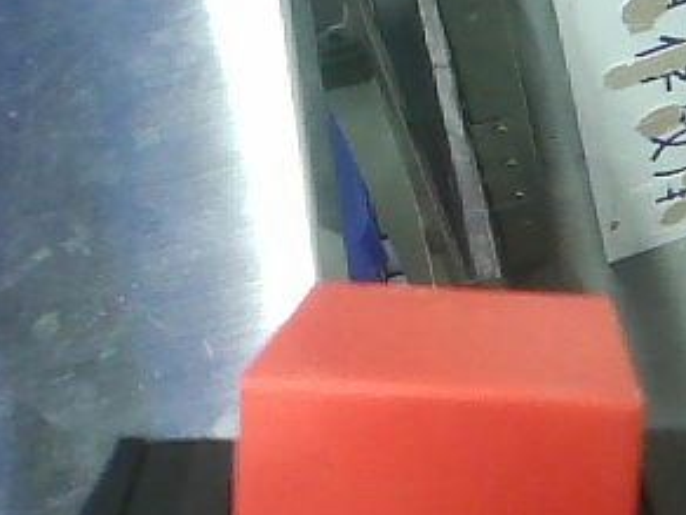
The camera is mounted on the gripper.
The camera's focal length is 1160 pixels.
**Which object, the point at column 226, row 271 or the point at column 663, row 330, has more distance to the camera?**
The point at column 663, row 330

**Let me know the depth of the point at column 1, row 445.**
30 cm

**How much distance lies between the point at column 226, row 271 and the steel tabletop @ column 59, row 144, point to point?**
8 cm

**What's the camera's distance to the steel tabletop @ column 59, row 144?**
35 cm

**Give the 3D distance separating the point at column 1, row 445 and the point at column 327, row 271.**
9 cm

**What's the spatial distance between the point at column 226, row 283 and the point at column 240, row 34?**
9 cm

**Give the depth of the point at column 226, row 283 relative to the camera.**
30 cm

